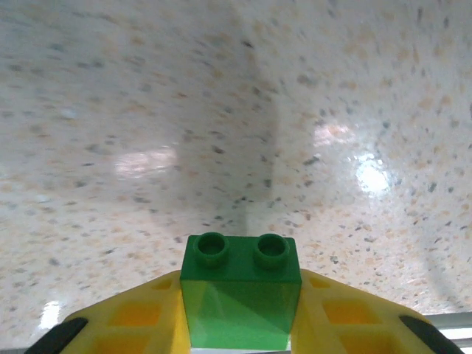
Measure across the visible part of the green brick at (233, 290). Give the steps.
Physical span ≈ 3.2 cm
Opposite edges: (181, 289), (299, 292)
Apparent span = sqrt((299 - 181)^2 + (292 - 289)^2) = 118 px
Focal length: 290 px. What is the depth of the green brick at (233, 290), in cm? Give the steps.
Distance from the camera = focal length * physical span / apparent span = 290 * 3.2 / 118 = 7.9 cm
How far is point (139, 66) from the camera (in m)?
0.090
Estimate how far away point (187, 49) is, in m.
0.087
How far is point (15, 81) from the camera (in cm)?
9.3
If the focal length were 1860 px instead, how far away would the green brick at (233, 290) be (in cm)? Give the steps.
Distance from the camera = focal length * physical span / apparent span = 1860 * 3.2 / 118 = 50.4 cm
